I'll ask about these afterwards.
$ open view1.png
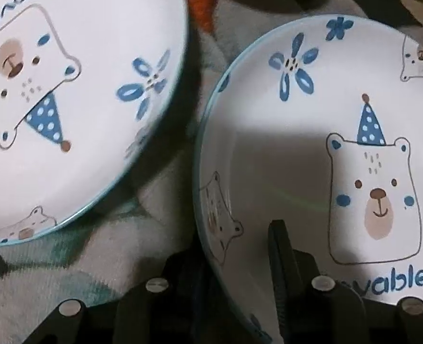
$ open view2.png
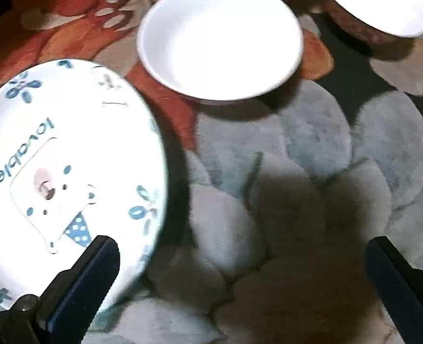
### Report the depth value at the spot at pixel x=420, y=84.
~0.223 m

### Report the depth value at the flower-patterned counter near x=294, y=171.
~0.208 m

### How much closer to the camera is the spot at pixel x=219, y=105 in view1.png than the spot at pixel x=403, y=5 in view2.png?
0.091 m

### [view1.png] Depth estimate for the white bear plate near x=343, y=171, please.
~0.142 m

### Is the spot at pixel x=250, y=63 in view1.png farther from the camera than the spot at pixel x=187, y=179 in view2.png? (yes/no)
no

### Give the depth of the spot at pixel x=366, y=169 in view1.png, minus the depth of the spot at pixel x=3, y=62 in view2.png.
-0.098 m

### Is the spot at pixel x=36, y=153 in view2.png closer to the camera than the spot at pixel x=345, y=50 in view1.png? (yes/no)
no

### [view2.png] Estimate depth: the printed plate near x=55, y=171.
~0.204 m

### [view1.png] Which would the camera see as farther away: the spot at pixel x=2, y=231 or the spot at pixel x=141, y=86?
the spot at pixel x=141, y=86

